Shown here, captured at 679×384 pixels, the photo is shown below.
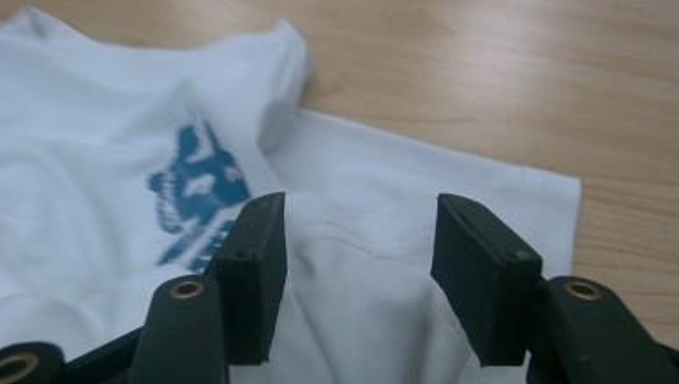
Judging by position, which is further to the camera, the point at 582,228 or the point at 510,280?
the point at 582,228

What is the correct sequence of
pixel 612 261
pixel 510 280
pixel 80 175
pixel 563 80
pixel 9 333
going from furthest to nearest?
pixel 563 80 > pixel 80 175 > pixel 612 261 > pixel 9 333 > pixel 510 280

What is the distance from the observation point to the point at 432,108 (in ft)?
0.61

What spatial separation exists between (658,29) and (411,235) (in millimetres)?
193

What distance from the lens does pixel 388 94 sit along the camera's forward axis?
19.1 centimetres

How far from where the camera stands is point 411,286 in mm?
120

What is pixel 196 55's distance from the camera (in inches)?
7.97

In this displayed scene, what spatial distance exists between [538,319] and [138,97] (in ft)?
0.63

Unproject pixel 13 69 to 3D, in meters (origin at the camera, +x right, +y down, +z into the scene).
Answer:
(-0.171, -0.064, 0.196)

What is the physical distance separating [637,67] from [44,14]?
333 mm

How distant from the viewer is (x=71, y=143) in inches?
6.90

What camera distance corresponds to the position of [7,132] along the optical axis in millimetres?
180

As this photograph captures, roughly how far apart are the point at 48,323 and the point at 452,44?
0.22 meters

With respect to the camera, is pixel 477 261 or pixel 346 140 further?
pixel 346 140

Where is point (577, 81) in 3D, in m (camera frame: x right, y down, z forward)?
(0.118, -0.055, 0.193)

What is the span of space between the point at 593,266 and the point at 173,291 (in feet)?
0.48

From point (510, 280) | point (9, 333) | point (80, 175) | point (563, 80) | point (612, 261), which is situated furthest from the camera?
point (563, 80)

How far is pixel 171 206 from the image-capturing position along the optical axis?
0.506 feet

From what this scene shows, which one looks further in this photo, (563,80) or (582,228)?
(563,80)

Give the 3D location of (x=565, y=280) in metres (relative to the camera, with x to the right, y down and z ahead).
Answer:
(0.041, 0.016, 0.069)

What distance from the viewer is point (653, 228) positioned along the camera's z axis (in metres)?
0.15

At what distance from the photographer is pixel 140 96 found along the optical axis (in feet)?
0.61

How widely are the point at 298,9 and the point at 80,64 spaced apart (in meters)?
0.12
